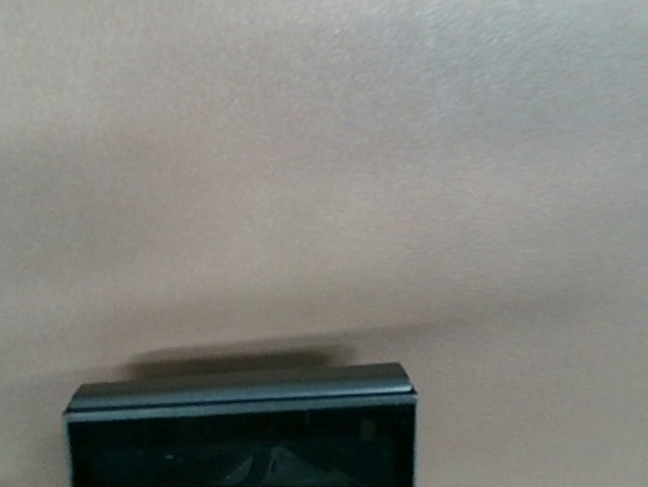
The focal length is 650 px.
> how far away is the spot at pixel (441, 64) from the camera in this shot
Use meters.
0.154
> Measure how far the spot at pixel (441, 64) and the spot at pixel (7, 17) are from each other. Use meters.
0.095
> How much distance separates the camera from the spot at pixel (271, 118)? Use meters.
0.148
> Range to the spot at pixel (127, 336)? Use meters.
0.151
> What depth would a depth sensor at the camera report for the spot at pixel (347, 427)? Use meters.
0.134
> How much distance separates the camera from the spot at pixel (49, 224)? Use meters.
0.141
